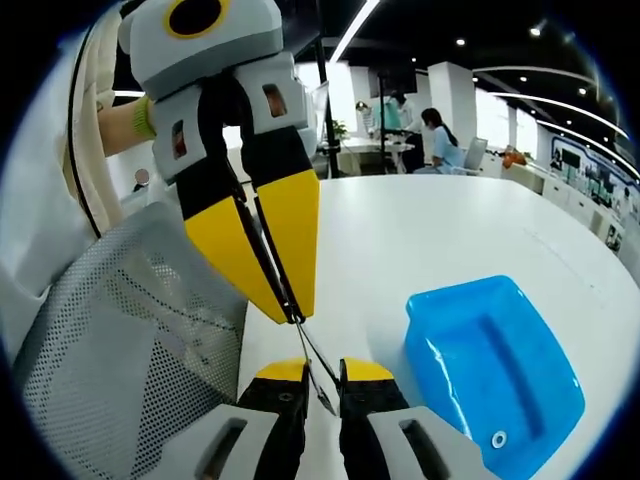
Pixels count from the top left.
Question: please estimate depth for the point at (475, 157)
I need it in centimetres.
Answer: 146 centimetres

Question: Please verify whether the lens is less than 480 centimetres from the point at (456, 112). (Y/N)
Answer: Y

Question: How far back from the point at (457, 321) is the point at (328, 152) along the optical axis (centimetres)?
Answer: 63 centimetres

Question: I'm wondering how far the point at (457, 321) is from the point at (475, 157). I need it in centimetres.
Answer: 211 centimetres

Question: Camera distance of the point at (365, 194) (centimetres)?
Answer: 51 centimetres

